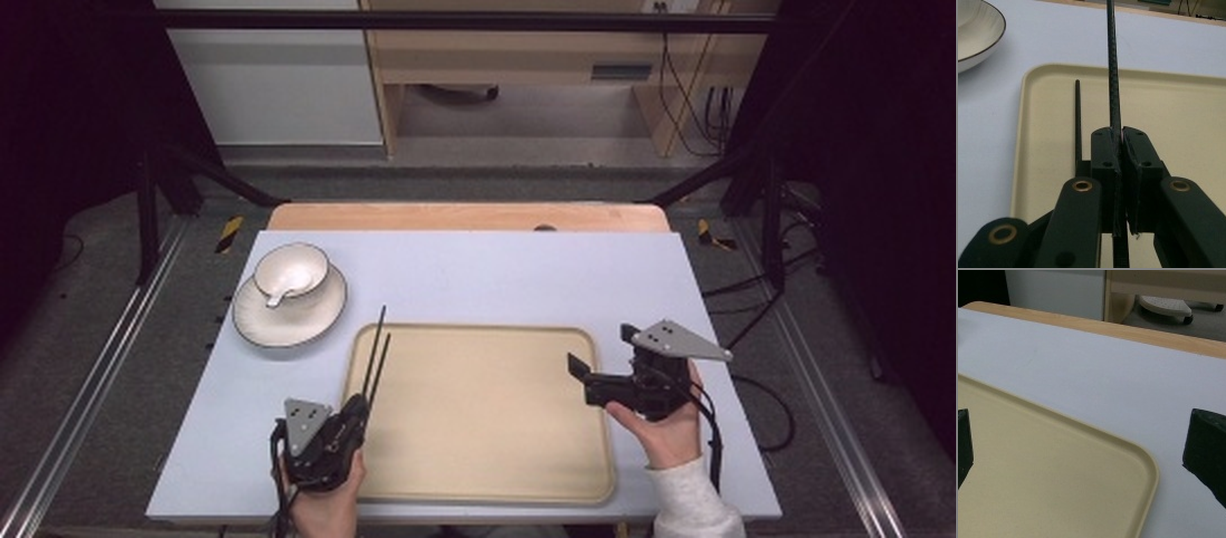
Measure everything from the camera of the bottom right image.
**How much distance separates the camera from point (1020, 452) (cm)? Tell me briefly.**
Point (1020, 452) appears at a camera distance of 25.1 cm.

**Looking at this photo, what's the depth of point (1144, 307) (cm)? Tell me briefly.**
The distance from the camera to point (1144, 307) is 177.6 cm.

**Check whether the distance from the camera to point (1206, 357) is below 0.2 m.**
no

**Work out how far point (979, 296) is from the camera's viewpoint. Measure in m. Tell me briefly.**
Point (979, 296) has a depth from the camera of 1.045 m.

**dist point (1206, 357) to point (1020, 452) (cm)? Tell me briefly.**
The real-world distance between point (1206, 357) and point (1020, 452) is approximately 30.6 cm.

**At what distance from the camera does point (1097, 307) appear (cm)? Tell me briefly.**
Measured from the camera, point (1097, 307) is 144.2 cm away.

